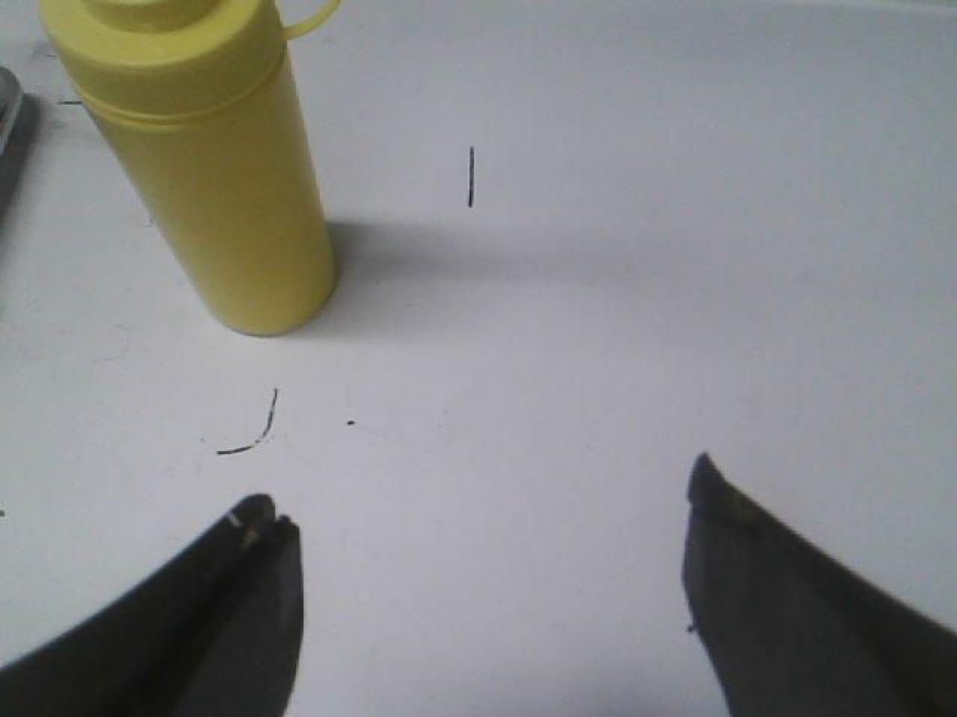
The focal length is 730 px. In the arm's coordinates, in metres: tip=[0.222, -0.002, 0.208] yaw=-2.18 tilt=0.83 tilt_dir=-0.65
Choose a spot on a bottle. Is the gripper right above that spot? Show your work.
Bottle: pixel (184, 82)
Spot straight below the gripper: (471, 651)
Offset right in the image ≈ -0.080 m
Offset up in the image ≈ 0.133 m
Image right, in the arm's axes = (cos(yaw), sin(yaw)) = (cos(-2.18), sin(-2.18)) = (-0.572, -0.820)
Image up, in the arm's axes = (-sin(yaw), cos(yaw)) = (0.820, -0.572)
Move = offset right × image right + offset up × image up = -0.080 × (-0.572, -0.820) + 0.133 × (0.820, -0.572) = (0.155, -0.010) m
Target = tip + move = (0.222, -0.002) + (0.155, -0.010) = (0.377, -0.012) m
Length of the move = √(0.155² + (-0.010)²) = 0.155 m
Lined up (within 0.02 m)? 0.155 ≥ 0.02, so no
